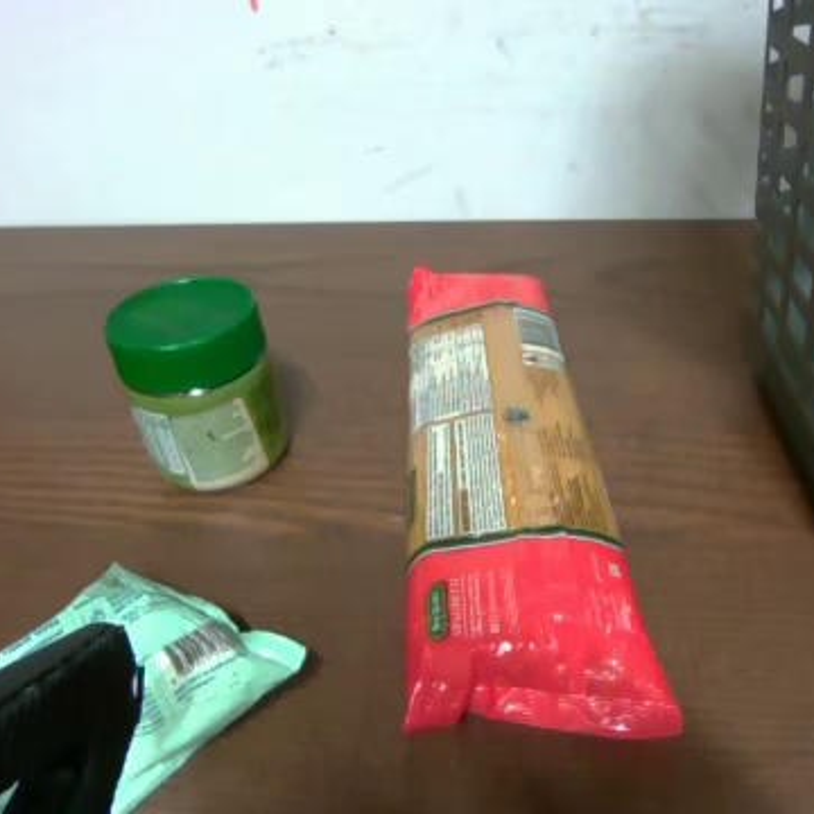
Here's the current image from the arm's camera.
Prompt: To extend this photo's scene beyond the pale green soft pouch, continuing away from the gripper, should I add canvas on the left or right edge?
Response: left

Prompt: If this photo were flipped upside down, would the pale green soft pouch appear above the green-lidded jar?
Response: yes

Prompt: Suppose a hand presses on the camera-view right side of the green-lidded jar and shoves it sideways; will the green-lidded jar go toward the gripper or away from the gripper?
Response: away from the gripper

Prompt: If this photo were printed on thin paper, held up to a light and viewed from the back, on which side would the pale green soft pouch be: right or left?
Response: right

Prompt: Seen from the camera, to align the gripper with the green-lidded jar, should I move the gripper right or left?
Response: left

